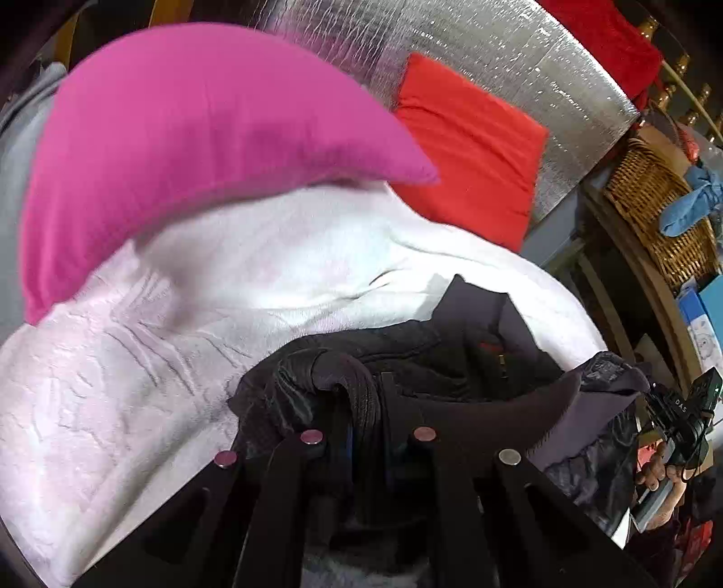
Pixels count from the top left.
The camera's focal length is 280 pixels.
Comparing how far the spot at [338, 421] and the dark jacket @ [457, 357] are from the camera, the farther is the dark jacket @ [457, 357].
A straight line from the spot at [338, 421] to the dark jacket @ [457, 357] would be 214 mm long.
Measured from the camera, the spot at [568, 300] is 553 mm away.
Ranking the spot at [330, 253] and the spot at [391, 73] by depth, the farther comes out as the spot at [391, 73].
The spot at [215, 186] lies at roughly 152 mm from the camera.
